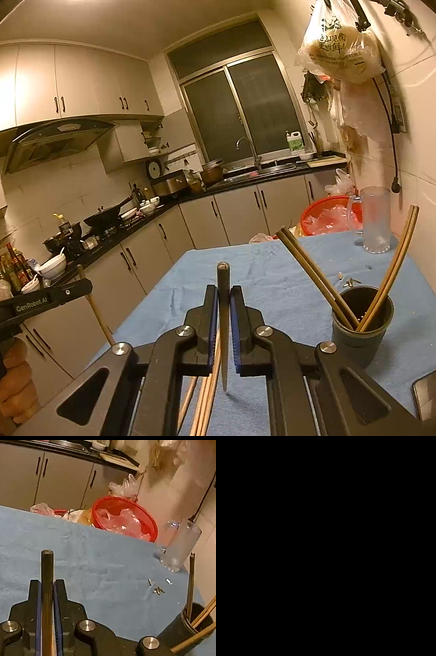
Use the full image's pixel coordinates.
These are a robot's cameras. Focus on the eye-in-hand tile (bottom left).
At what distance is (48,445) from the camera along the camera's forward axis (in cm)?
130.3

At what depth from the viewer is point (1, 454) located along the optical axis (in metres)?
1.25

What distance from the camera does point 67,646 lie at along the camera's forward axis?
74mm

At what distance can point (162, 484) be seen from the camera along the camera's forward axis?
1.16 m

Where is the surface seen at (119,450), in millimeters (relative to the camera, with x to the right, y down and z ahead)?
(151, -892, 1805)

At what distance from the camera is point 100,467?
4.785 ft

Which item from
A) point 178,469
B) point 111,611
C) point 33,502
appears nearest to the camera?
point 111,611

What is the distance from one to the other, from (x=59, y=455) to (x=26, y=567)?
3.887 feet

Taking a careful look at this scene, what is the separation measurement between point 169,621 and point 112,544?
288mm

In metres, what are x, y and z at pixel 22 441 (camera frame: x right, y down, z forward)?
(-0.572, -0.766, 1.243)

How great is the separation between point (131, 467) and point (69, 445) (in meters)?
0.53

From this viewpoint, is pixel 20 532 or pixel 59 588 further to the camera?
pixel 20 532

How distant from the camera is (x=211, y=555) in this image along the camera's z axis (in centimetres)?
72.8

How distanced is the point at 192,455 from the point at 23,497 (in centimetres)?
127.3

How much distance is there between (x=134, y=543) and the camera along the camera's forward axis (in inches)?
27.64

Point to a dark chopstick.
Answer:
[46,625]

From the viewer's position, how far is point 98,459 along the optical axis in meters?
1.42

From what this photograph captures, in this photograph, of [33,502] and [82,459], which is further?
[33,502]
